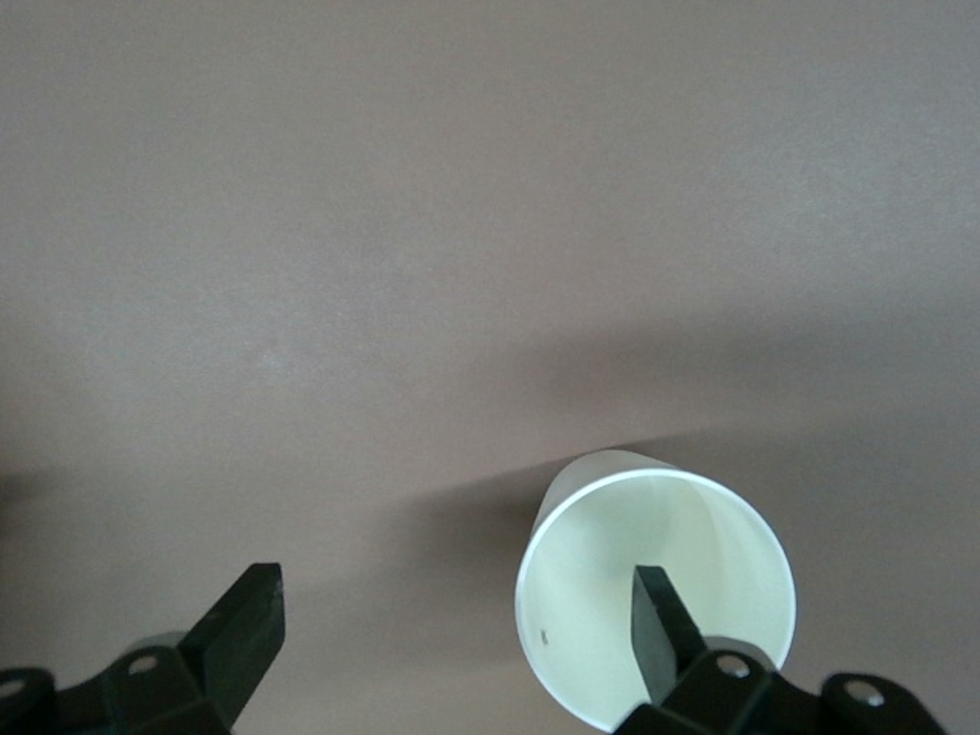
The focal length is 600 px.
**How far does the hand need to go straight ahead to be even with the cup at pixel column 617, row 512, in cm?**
Around 7.7 cm.

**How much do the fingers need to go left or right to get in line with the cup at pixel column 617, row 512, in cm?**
Right by 6.0 cm.

